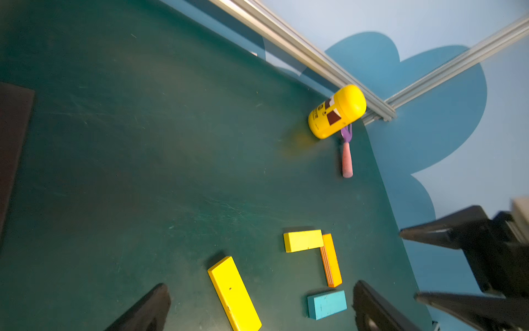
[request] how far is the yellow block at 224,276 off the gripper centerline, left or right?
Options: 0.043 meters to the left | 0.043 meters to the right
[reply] 0.043 meters to the left
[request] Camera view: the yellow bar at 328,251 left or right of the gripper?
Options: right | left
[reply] right
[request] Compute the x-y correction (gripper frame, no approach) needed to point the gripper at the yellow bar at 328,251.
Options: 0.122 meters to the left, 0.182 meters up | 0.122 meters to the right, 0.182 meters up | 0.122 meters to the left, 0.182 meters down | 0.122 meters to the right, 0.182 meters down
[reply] 0.122 meters to the right, 0.182 meters down
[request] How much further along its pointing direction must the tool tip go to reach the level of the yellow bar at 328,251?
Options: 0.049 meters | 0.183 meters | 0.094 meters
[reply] 0.183 meters
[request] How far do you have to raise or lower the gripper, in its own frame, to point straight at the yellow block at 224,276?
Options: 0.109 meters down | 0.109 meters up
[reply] 0.109 meters down
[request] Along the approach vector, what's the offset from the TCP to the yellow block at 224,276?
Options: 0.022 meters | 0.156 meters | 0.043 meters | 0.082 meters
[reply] 0.082 meters
